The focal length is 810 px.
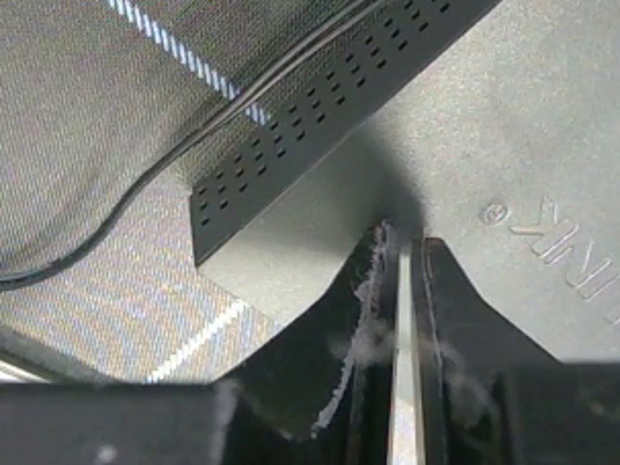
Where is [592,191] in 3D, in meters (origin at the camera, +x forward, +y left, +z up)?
(0.151, -0.055, 0.008)

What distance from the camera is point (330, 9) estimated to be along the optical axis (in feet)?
0.488

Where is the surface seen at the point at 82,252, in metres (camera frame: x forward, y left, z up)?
(0.163, 0.043, -0.004)

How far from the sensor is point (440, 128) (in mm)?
138

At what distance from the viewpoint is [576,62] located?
0.134 m

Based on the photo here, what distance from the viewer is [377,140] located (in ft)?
0.453

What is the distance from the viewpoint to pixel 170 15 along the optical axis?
14.5 centimetres

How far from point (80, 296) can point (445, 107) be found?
0.091 metres

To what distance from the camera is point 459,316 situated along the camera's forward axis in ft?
0.339

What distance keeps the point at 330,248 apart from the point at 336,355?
60 mm

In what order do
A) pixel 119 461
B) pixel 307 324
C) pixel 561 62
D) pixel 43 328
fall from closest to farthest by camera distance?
pixel 119 461 < pixel 307 324 < pixel 561 62 < pixel 43 328

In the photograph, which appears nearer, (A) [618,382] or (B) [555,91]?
(A) [618,382]

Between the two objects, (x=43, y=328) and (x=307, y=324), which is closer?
(x=307, y=324)

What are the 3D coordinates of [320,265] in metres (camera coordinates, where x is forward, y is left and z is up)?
(0.154, -0.002, -0.006)

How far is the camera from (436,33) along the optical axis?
0.132 meters

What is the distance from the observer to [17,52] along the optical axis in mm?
145

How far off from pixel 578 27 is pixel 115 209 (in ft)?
0.300

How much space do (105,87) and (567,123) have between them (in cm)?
8.5

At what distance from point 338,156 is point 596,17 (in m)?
0.050

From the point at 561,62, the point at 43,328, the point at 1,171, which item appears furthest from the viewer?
the point at 43,328

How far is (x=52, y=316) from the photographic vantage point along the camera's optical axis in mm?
182

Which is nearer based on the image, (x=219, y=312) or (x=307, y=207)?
(x=307, y=207)

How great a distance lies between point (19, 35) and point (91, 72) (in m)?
0.013
